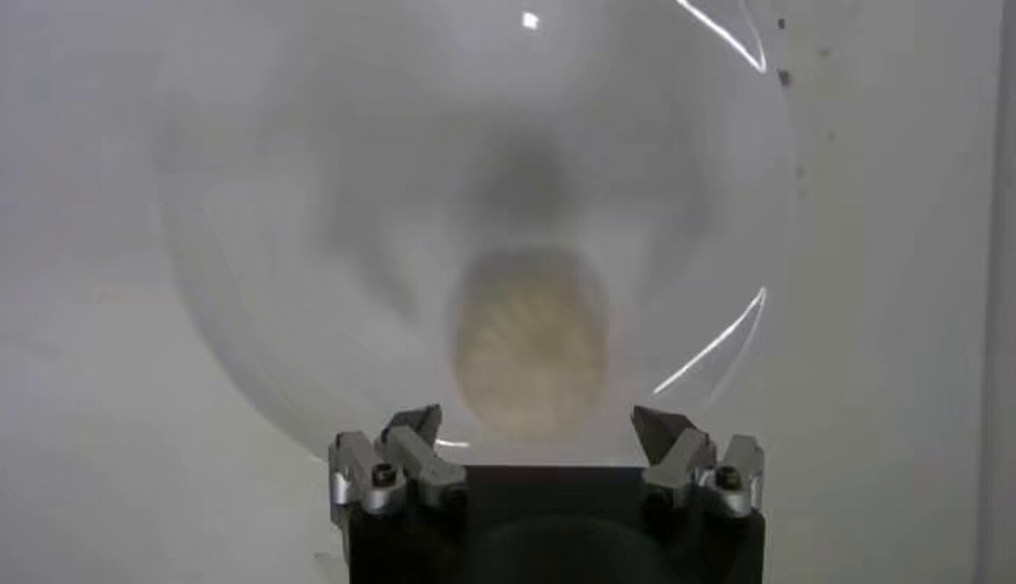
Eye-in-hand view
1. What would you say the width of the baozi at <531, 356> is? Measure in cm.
My estimate is 8.3 centimeters.
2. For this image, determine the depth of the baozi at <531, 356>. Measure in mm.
The camera is 293 millimeters from the baozi at <531, 356>.
